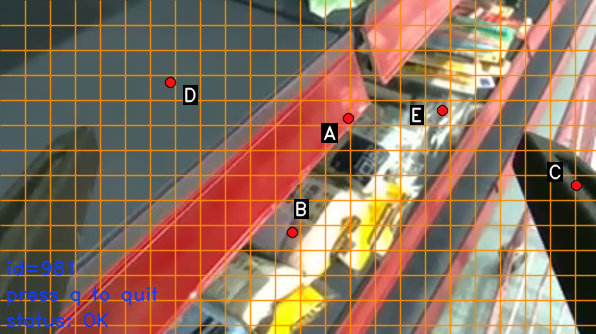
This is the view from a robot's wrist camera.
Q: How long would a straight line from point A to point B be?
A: 37.2 centimetres
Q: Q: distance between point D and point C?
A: 22.5 centimetres
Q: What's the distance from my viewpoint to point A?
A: 33.1 centimetres
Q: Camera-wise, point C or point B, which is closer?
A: point C
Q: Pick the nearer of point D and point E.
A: point D
